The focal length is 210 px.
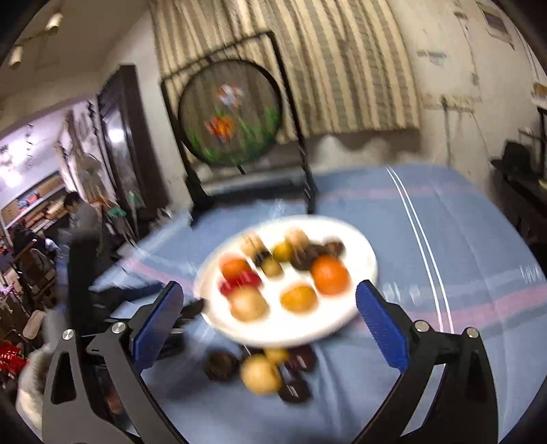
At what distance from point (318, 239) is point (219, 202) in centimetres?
35.3

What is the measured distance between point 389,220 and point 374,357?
0.256 metres

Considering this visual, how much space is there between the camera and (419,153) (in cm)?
84.9

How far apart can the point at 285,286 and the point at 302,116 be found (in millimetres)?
874

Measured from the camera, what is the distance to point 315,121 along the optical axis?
3.128 ft

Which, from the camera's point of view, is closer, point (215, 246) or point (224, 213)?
point (215, 246)

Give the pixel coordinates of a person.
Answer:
[77, 212]

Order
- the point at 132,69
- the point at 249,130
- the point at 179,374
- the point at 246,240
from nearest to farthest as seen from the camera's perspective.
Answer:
1. the point at 179,374
2. the point at 246,240
3. the point at 249,130
4. the point at 132,69

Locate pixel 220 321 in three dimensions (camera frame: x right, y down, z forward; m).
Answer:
(-0.063, 0.124, 0.238)

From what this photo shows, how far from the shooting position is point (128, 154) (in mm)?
1340

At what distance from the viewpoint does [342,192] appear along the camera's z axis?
0.502 meters

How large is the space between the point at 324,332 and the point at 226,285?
0.153 metres

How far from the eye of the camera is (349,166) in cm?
105.1

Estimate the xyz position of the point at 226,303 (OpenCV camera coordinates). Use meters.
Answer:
(-0.063, 0.115, 0.281)

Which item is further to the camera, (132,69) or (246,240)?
(132,69)

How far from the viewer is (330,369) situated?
0.165m

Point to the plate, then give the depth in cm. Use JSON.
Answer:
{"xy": [342, 317], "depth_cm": 18.3}

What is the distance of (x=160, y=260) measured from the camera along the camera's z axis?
1.449 ft

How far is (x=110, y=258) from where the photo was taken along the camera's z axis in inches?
66.11
